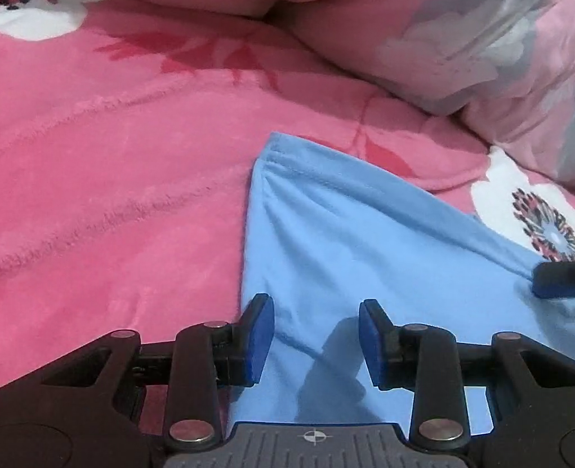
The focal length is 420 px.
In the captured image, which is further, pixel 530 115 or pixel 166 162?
pixel 530 115

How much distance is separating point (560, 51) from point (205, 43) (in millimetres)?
332

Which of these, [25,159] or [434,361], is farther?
[25,159]

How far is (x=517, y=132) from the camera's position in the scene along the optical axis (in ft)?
1.376

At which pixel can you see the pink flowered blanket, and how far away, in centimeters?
(32, 176), 14.8 centimeters

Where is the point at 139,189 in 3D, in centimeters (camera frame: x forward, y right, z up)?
(17.3, -6.4, 1.9)

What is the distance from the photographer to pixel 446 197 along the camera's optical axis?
31.0 centimetres

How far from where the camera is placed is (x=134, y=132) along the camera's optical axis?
197 millimetres

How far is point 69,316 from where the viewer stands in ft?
0.397

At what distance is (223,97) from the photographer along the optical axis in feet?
0.833

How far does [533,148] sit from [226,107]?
1.242 ft

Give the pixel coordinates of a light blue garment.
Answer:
(371,233)

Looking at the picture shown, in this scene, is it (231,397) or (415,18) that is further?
(415,18)

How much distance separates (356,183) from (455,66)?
17.4 centimetres

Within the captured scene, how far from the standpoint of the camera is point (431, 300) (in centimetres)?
19.6

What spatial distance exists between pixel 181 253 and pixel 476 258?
17.9cm

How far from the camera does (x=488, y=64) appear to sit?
1.010 ft

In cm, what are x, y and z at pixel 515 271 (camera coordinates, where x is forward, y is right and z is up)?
(25.3, 15.1, -2.7)

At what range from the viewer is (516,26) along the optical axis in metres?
0.285
